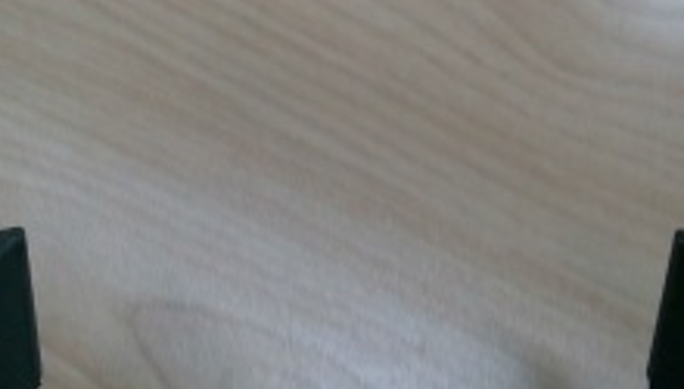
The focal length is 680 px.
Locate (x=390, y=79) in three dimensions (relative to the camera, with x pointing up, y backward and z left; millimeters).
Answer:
(24, -144, -10)

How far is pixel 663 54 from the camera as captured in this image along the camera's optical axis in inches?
6.13

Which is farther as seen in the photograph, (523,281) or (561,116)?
(561,116)

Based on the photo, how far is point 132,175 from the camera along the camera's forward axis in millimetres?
125

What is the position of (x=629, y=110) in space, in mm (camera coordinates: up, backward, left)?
(17, -146, -59)

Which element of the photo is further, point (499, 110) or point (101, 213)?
point (499, 110)

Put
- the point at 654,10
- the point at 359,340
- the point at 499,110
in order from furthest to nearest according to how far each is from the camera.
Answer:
the point at 654,10 > the point at 499,110 > the point at 359,340

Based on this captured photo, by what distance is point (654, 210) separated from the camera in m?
0.133

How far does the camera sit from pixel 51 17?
0.474 ft

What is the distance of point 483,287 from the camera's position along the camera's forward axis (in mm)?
121

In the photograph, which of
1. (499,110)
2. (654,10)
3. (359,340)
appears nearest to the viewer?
(359,340)

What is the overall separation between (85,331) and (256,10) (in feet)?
0.264

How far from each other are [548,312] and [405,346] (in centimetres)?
2.6

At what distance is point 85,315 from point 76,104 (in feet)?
0.151

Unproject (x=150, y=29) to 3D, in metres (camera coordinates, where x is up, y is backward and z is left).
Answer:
(0.036, -0.145, 0.042)

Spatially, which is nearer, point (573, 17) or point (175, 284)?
point (175, 284)

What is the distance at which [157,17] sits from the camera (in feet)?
0.484

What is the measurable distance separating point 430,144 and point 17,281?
0.083 m

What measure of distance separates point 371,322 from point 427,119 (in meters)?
0.046

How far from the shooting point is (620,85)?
0.149 m

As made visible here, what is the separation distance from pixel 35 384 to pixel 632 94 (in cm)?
12.9

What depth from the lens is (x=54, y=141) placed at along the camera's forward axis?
127 millimetres

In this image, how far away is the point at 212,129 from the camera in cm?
13.3
